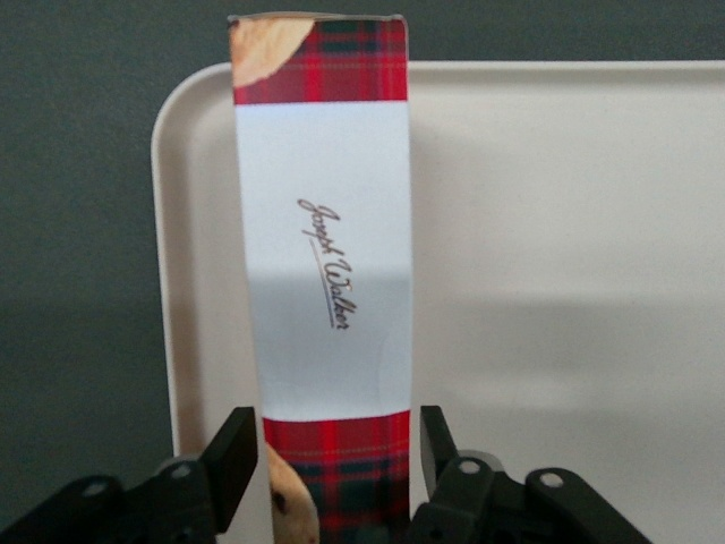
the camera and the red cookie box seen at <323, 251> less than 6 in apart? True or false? true
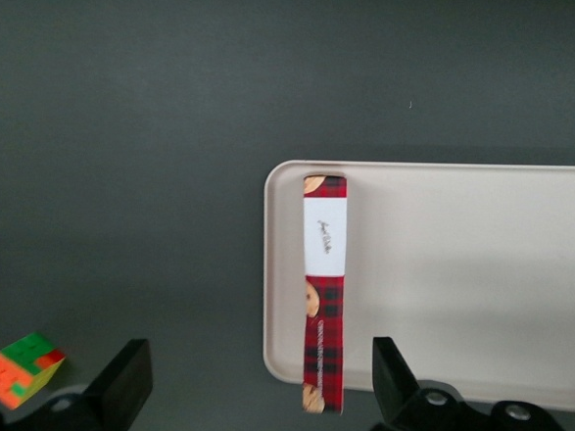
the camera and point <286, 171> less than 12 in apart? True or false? false
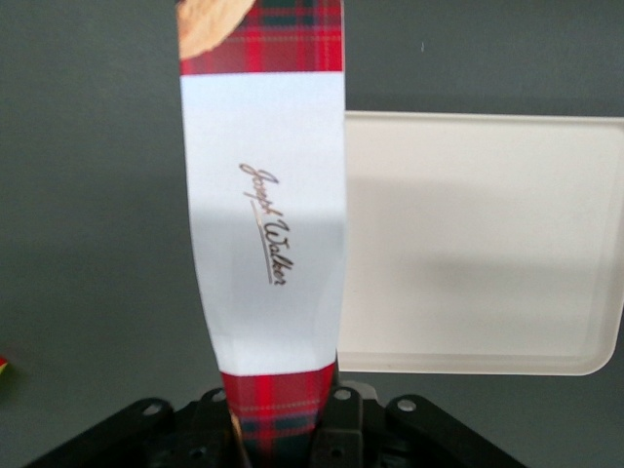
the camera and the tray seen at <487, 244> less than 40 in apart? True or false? true
